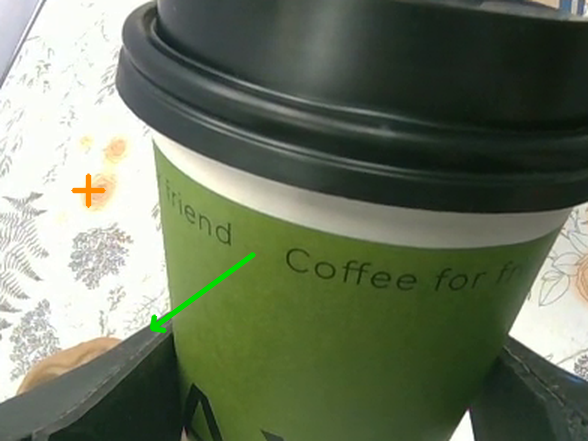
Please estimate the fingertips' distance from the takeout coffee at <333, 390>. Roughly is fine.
I'd put it at 2 in.
